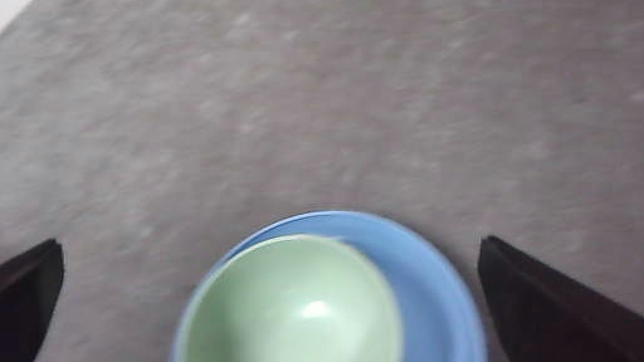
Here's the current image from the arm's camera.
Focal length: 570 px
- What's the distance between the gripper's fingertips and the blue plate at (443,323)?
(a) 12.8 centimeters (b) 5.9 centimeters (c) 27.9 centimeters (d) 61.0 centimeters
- c
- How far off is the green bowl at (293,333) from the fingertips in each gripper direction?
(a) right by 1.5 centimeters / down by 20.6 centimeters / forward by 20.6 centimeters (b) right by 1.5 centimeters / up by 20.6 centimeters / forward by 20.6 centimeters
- a
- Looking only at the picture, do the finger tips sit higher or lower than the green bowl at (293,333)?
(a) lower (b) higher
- b
